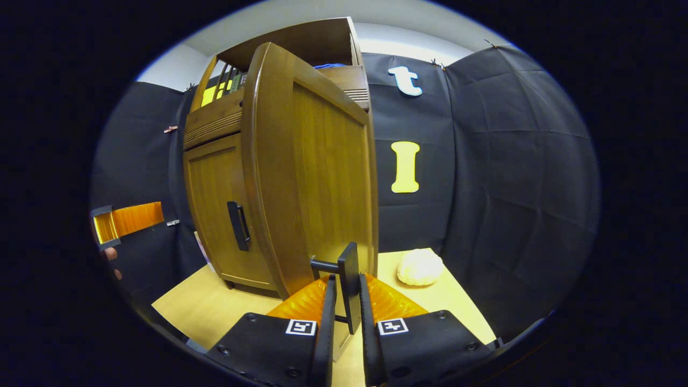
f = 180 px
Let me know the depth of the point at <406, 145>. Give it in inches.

approximately 35.2 in

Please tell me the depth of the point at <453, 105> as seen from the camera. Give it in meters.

approximately 0.823 m

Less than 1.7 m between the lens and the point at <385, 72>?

yes

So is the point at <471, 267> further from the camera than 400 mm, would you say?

yes

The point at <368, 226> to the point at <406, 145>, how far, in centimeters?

approximately 73.2 cm

